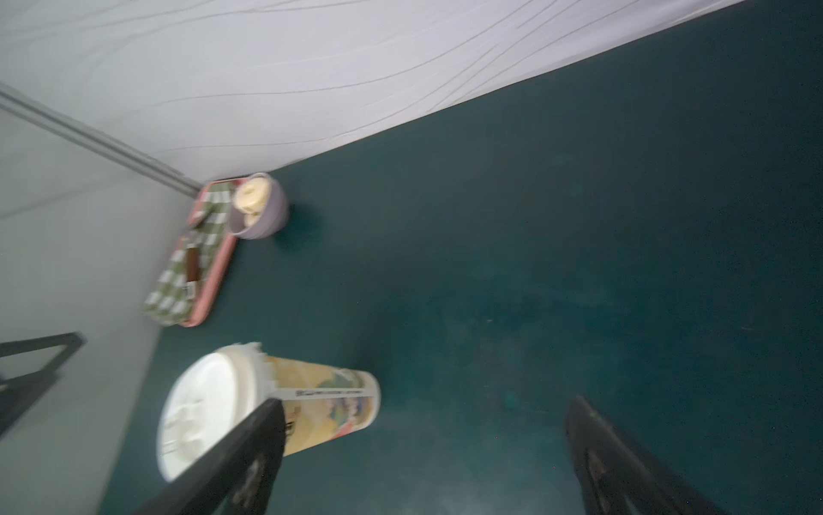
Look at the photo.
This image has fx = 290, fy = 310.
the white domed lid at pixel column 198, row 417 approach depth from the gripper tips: 88 millimeters
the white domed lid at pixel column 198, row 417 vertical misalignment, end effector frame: 125 millimeters down
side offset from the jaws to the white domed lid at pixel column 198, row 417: 176 millimeters left
